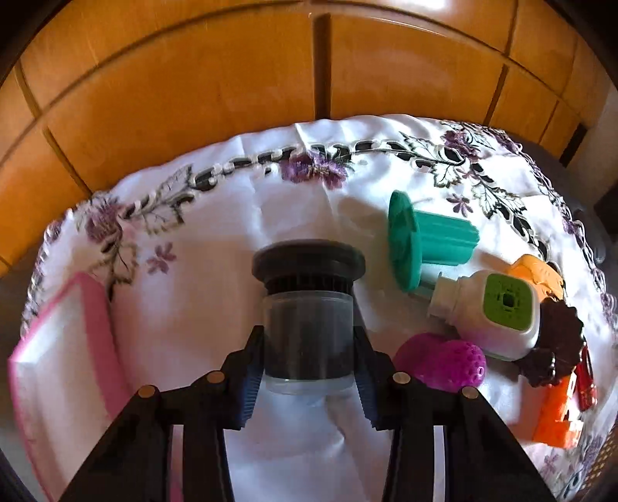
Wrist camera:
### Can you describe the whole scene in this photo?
A black gripper holds a small clear container with a black lid above a white cloth embroidered with purple flowers and dark leaves. On the right is a cluster of small colourful objects, including green, white, magenta, brown and orange ones, and a pink-edged item sits on the left. Shiny orange-brown panels run along the back.

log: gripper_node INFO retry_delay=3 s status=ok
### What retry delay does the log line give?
3 s

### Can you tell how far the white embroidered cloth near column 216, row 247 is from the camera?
Looking through the camera, the white embroidered cloth near column 216, row 247 is about 16.1 centimetres away.

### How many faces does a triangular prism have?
Five faces

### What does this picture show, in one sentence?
It shows a black two-fingered gripper around a small clear container with a black top, over a flower-embroidered white cloth with several colourful objects on it.

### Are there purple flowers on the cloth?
Yes, the cloth has purple flowers on it.

